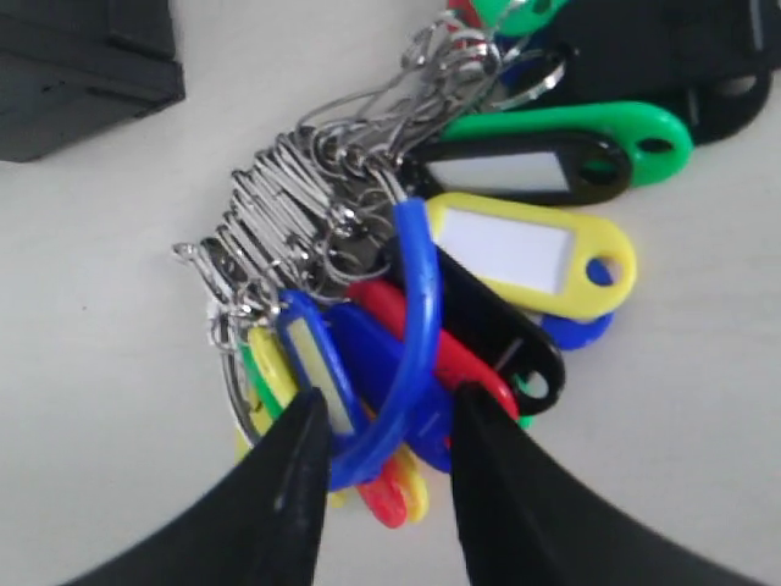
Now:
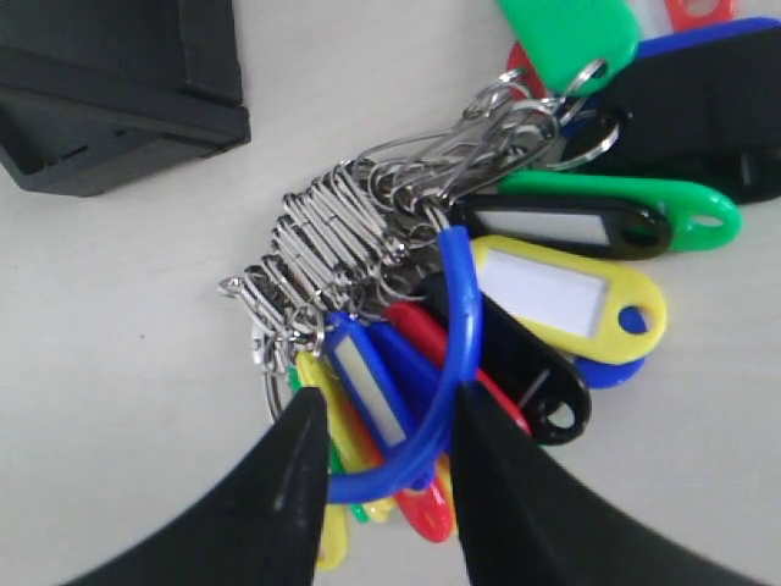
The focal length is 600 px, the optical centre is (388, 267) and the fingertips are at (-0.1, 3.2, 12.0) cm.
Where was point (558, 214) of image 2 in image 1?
[511, 156]
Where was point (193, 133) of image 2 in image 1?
[123, 89]
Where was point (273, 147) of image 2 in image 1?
[211, 104]
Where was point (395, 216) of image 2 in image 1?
[343, 183]
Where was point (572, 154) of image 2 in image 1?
[518, 90]
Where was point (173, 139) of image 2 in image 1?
[103, 96]
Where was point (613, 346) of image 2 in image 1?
[581, 300]
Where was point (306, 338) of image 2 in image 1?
[259, 314]
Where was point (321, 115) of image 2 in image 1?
[258, 69]
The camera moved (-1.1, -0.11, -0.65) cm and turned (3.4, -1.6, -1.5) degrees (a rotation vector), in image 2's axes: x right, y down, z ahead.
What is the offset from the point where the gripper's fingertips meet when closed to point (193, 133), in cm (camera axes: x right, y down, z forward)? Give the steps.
Match in image 1: (123, 89)
Lens distortion: small
Corrected for the turn = (123, 89) rotated by (-3.4, 1.6, 1.5) degrees = (151, 123)
Shift in x = 151 - 193 = -42 px
Pixels from centre = 151 - 388 = -237 px
Depth = (focal length * move right - pixels from centre * move ahead) / shift = (600 * (-1.1) - (-237) * (-0.65)) / (-42) = (-660 - 154.05) / (-42) = -814.05 / (-42) = 19.4 cm
Right of the camera = (x - centre x) * depth / focal length = (193 - 388) * 19.4 / 600 = -6.3 cm
Down from the camera = (y - centre y) * depth / focal length = (133 - 267) * 19.4 / 600 = -4.3 cm
Offset = (right, down, depth) - fingertips = (-6.3, -4.3, 19.4) - (-0.1, 3.2, 12.0) = (-6.2, -7.5, 7.4) cm
Between the fingers? no
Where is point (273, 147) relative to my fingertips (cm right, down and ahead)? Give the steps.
Match in image 1: (211, 104)
Lens distortion: small
Corrected for the turn = (211, 104) rotated by (-3.4, 1.6, 1.5) degrees = (235, 139)
Shift in x = 235 - 273 = -38 px
Pixels from centre = 235 - 388 = -153 px
Depth = (focal length * move right - pixels from centre * move ahead) / shift = (600 * (-1.1) - (-153) * (-0.65)) / (-38) = (-660 - 99.45) / (-38) = -759.45 / (-38) = 20.0 cm
Right of the camera = (x - centre x) * depth / focal length = (273 - 388) * 20.0 / 600 = -3.8 cm
Down from the camera = (y - centre y) * depth / focal length = (147 - 267) * 20.0 / 600 = -4.0 cm
Offset = (right, down, depth) - fingertips = (-3.8, -4.0, 20.0) - (-0.1, 3.2, 12.0) = (-3.7, -7.2, 8.0) cm
Between the fingers? no
